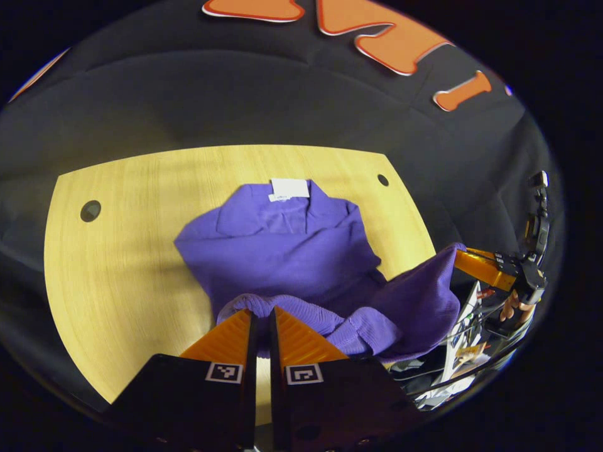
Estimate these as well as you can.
How far apart, point to point, are the surface at (149, 164) and the wood table at pixel (113, 250) in cm? Return JSON.
=> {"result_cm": 26.1}
How far apart, point to point, are the surface at (173, 263) and the surface at (370, 154) in cm? Return JSON.
=> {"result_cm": 82.4}
How far apart, point to point, are the surface at (299, 216) and the surface at (130, 326) in cm? Return JSON.
=> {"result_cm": 47.0}
How far apart, point to point, are the surface at (416, 218) and the surface at (157, 311) in cm? Return JSON.
=> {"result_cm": 88.2}
